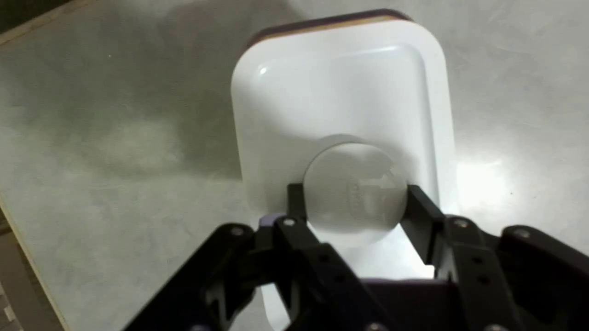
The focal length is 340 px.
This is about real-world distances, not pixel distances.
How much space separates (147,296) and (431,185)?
1.248 feet

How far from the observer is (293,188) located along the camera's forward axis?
0.158 m

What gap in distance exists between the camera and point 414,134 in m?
0.176

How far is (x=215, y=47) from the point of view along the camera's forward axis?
339 mm

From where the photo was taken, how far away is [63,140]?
0.381m

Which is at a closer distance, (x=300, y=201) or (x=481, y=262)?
(x=481, y=262)

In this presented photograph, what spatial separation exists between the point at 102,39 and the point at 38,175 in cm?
18.1

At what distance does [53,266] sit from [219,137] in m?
0.279

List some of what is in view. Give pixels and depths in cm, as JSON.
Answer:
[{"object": "white lid", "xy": [340, 98], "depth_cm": 17.5}]

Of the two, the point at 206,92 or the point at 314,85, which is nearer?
the point at 314,85

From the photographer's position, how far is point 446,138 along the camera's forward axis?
6.92 inches

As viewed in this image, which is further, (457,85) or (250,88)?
(457,85)

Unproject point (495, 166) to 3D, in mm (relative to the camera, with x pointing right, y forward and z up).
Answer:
(201, 340, 1)

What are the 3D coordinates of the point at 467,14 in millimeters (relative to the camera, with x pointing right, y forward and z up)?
(158, 312, 141)

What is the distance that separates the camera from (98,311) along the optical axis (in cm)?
43.1

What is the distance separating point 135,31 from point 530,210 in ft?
1.451

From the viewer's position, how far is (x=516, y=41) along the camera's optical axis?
313 millimetres

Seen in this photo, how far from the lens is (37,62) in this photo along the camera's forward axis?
36.2 centimetres
